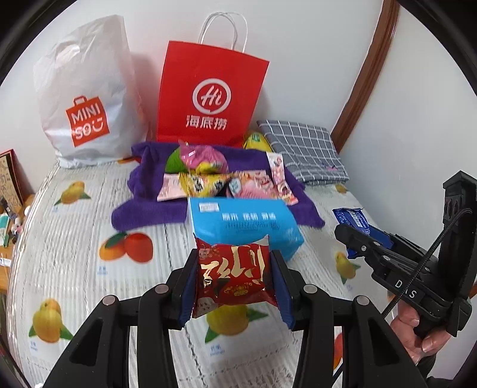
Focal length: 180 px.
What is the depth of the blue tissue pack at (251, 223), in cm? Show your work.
True size ≈ 16.1 cm
Opposite edges: (187, 209), (301, 234)
Apparent size = √((301 − 187)² + (234 − 209)²) = 117 px
Depth = focal length × true size ÷ apparent size = 180 × 16.1 ÷ 117 = 24.8 cm
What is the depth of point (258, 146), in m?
0.48
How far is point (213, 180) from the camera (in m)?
0.29
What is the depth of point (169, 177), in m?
0.33
